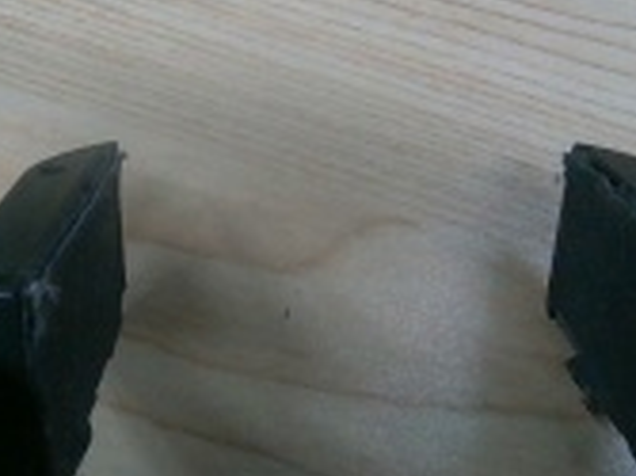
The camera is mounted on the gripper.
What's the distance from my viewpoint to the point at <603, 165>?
3 in
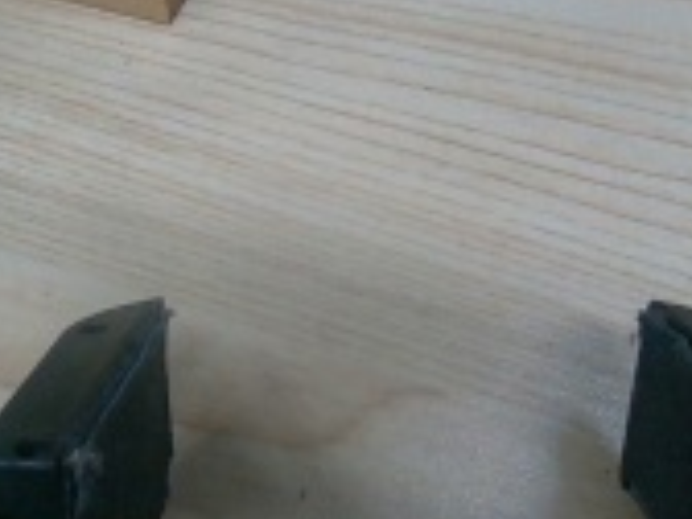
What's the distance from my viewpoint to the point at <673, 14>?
6 in
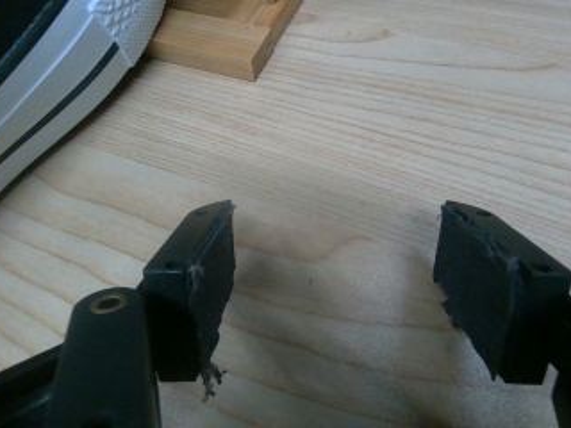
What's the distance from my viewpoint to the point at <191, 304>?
3 in
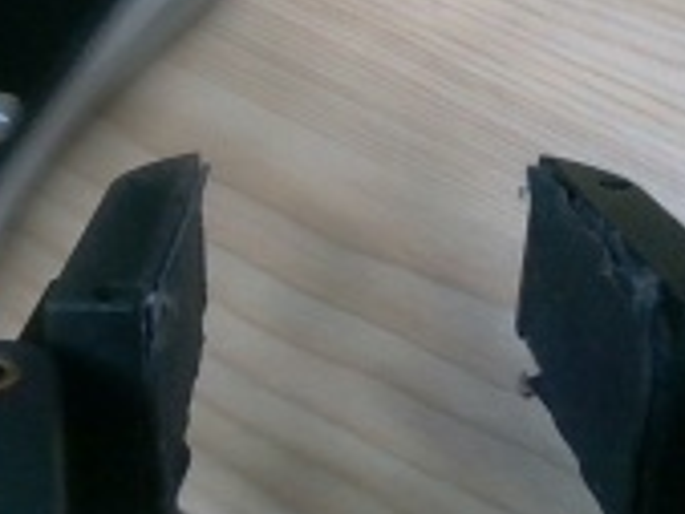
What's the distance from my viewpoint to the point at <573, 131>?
7 in
